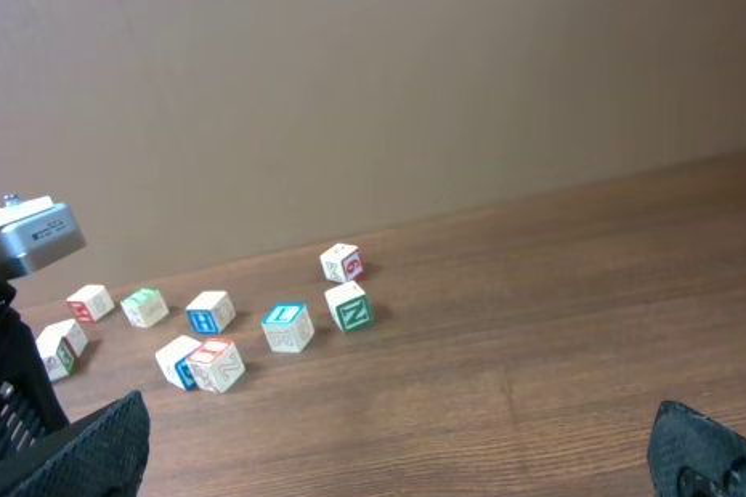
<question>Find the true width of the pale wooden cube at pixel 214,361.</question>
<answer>My estimate is 3.9 centimetres.</answer>
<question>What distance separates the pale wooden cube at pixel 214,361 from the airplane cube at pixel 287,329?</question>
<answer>I get 6.3 centimetres.</answer>
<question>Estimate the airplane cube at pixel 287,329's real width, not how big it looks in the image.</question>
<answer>Roughly 3.9 centimetres.</answer>
